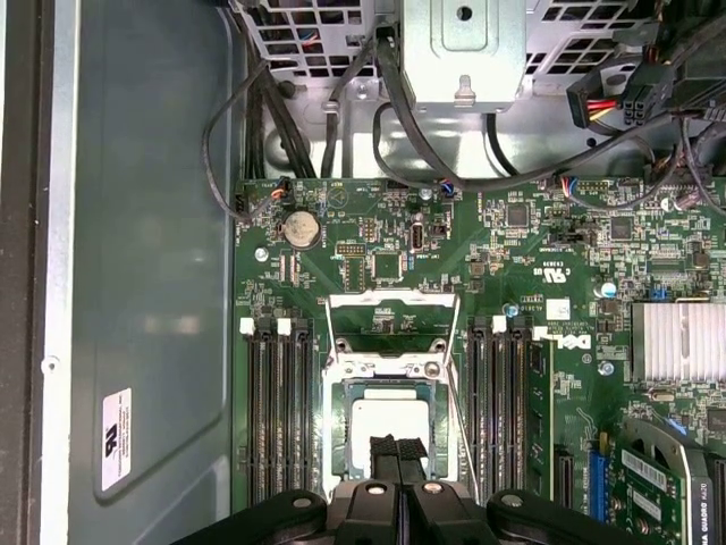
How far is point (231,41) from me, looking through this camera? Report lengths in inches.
10.2
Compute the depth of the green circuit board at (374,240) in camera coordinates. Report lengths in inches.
10.1
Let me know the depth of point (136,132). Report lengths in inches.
6.3
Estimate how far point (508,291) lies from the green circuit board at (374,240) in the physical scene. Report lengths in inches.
3.2
